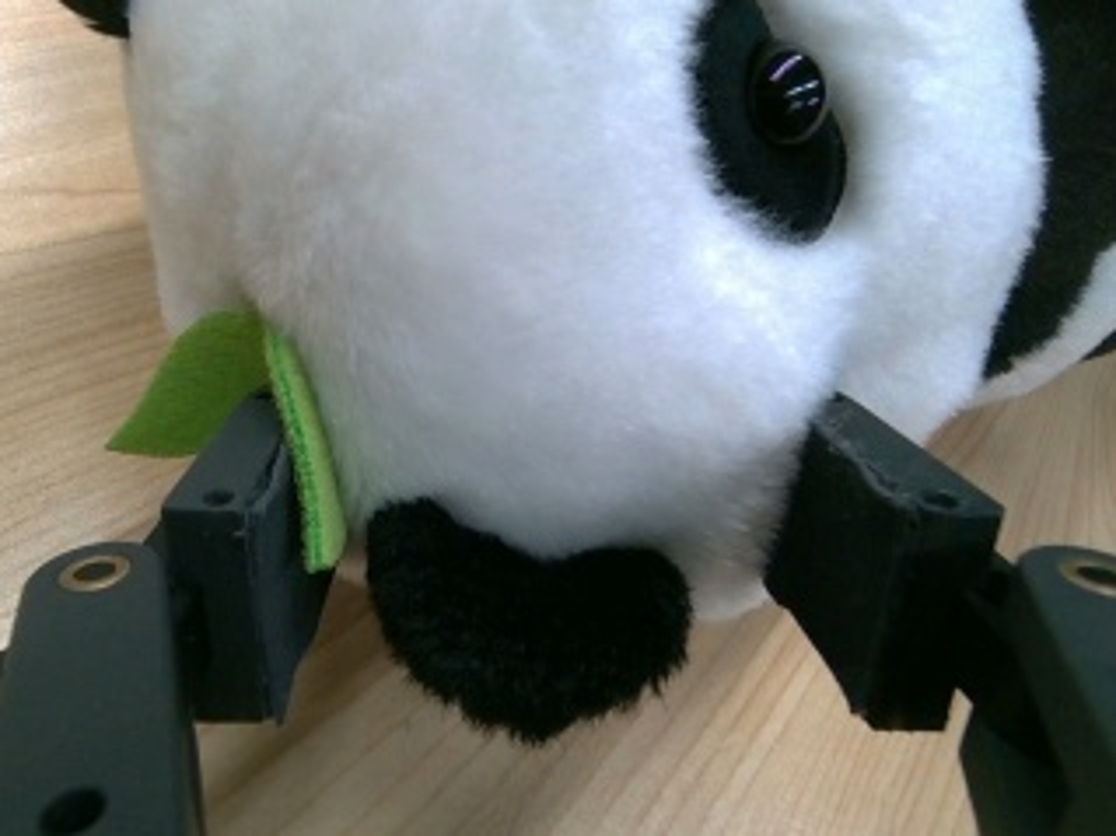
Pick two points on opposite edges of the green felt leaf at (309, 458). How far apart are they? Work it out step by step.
Physical span ~ 2.5 cm
Endpoints: (287, 344), (330, 567)
Span in pixels = sqrt((330 - 287)**2 + (567 - 344)**2) = 227 px
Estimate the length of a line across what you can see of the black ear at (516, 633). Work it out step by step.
Physical span ~ 2.0 cm
Endpoints: (496, 725), (534, 558)
Span in pixels = sqrt((534 - 496)**2 + (725 - 558)**2) = 171 px
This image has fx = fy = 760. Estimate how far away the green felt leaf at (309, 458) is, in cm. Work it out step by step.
Depth = focal length * physical span / span in pixels = 760 * 2.5 / 227 = 8.4 cm
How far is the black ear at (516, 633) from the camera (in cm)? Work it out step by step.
Depth = focal length * physical span / span in pixels = 760 * 2.0 / 171 = 8.9 cm
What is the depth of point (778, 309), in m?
0.090
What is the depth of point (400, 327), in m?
0.086
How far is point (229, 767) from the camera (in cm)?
10.7
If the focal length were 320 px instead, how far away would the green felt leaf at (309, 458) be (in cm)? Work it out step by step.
Depth = focal length * physical span / span in pixels = 320 * 2.5 / 227 = 3.5 cm
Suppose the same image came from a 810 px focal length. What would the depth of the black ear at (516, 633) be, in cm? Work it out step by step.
Depth = focal length * physical span / span in pixels = 810 * 2.0 / 171 = 9.5 cm
